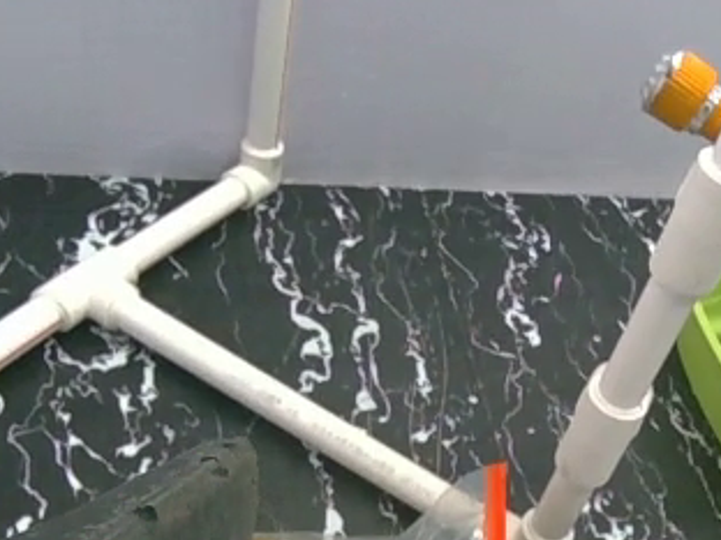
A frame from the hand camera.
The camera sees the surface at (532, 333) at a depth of 80.0cm.
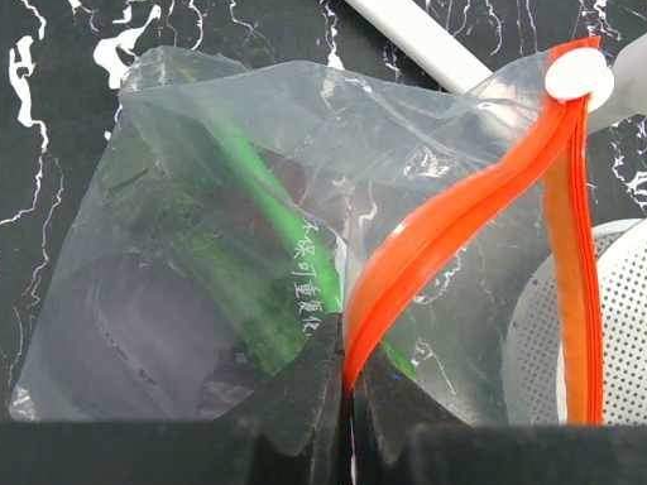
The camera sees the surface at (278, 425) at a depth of 7.6cm.
